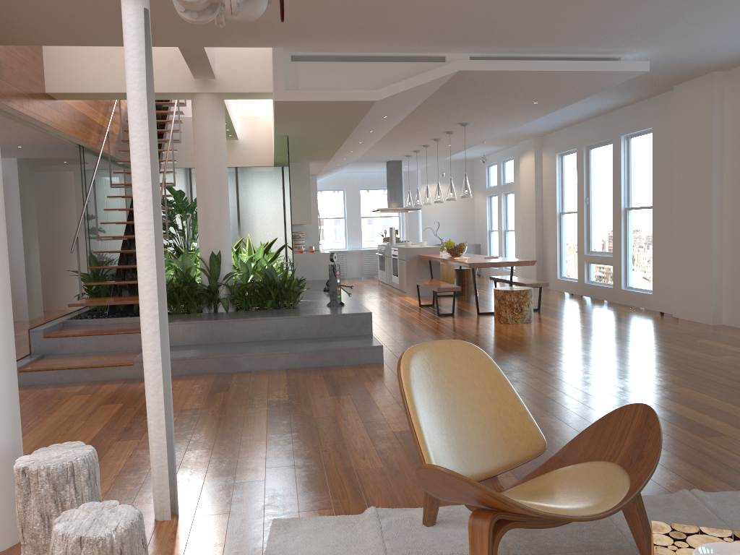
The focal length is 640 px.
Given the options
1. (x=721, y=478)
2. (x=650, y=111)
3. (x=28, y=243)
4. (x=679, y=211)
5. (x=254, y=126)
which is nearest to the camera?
(x=721, y=478)

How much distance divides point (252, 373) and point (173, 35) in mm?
2750

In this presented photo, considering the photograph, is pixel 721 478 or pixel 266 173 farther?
pixel 266 173

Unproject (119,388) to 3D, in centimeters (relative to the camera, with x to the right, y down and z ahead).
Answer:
(-194, 86, 496)

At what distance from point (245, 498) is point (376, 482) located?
0.59 m

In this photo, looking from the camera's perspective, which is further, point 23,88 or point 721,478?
point 23,88

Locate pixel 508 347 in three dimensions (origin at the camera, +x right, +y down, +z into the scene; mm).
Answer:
(1319, 665, 6109)

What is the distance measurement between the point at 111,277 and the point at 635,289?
22.5 feet

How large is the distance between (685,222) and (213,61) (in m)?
5.45

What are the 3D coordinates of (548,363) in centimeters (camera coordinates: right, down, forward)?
(148, 72, 533)

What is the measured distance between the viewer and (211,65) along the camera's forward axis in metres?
5.91

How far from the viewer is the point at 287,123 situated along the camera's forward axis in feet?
21.4

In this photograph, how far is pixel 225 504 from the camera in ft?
9.08

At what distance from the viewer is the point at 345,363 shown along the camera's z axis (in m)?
5.55

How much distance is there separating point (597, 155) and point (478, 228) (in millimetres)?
5589

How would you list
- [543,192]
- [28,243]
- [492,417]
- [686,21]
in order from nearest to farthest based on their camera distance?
[492,417] < [686,21] < [28,243] < [543,192]

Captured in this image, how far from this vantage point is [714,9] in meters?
4.76

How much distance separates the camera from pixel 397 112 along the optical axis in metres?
7.00

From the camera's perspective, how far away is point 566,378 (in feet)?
15.8

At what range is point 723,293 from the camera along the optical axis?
6.97m

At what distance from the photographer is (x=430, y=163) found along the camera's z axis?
45.2 feet

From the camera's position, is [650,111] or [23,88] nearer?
[23,88]

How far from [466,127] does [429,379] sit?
711 centimetres
